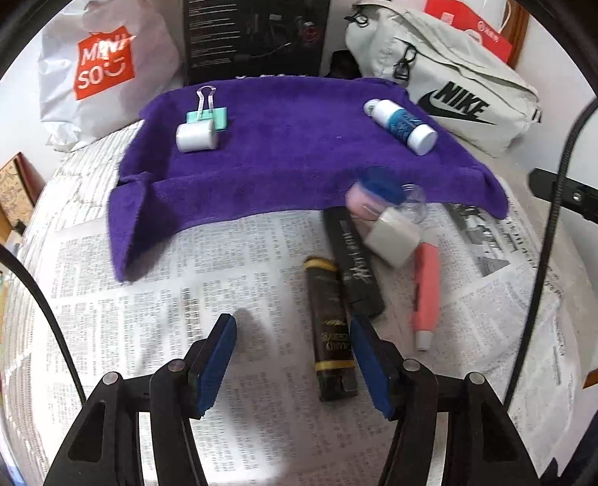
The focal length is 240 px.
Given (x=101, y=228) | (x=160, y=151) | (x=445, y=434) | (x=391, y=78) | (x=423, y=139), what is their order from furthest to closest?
(x=391, y=78)
(x=423, y=139)
(x=160, y=151)
(x=101, y=228)
(x=445, y=434)

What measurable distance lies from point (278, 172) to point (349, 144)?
0.119 meters

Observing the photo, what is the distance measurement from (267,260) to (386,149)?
17.8cm

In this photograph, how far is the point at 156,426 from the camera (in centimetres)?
4.1

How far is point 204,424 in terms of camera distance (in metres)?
0.085

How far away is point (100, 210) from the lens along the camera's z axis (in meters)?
0.158

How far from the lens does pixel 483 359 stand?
0.113m

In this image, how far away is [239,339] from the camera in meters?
0.116

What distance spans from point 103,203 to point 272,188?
165mm

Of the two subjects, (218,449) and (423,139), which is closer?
(218,449)

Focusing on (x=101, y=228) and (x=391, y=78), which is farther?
(x=391, y=78)

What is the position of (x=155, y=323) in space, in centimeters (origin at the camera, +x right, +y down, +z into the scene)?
(-8.3, 4.5, 11.4)

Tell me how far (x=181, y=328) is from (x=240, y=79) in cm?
28.7

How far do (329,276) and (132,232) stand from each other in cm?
11.7

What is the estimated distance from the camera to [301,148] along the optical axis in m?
0.209

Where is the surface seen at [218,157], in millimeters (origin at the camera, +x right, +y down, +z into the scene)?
(-71, -78, 194)

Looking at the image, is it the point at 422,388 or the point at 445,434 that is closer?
the point at 422,388

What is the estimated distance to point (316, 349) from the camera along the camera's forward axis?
4.20 inches

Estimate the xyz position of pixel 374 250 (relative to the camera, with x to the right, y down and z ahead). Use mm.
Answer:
(48, 5, 147)

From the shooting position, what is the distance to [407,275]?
0.486ft

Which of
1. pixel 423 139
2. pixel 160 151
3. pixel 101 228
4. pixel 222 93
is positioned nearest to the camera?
pixel 101 228

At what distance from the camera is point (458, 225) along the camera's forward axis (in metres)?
0.183

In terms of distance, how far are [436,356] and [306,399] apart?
8.3 cm
